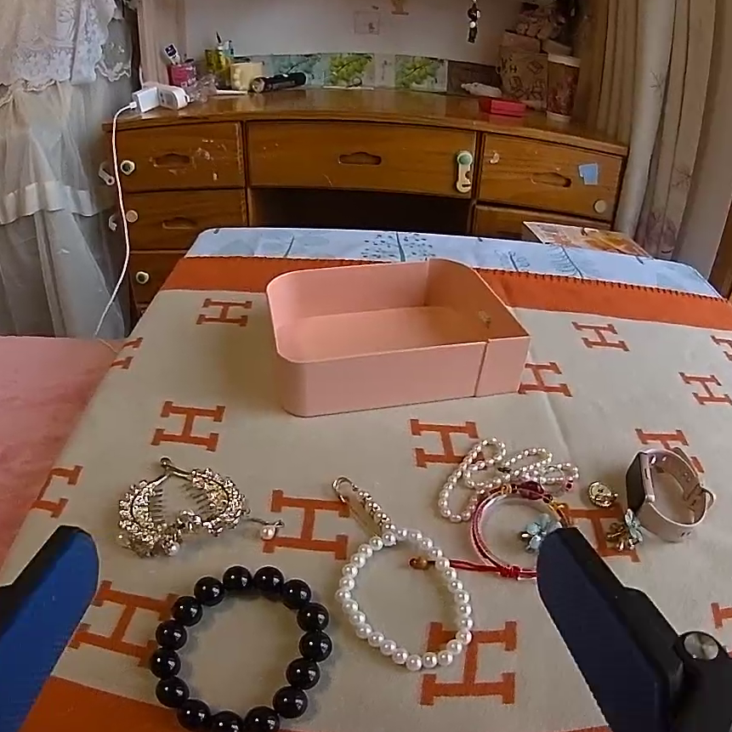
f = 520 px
Prompt: narrower than 45 cm, the pink rectangular box near <364, 334>? Yes or no?
Response: Yes

Prompt: Find the distance between the pink rectangular box near <364, 334> and the camera.
Response: 43.1 cm

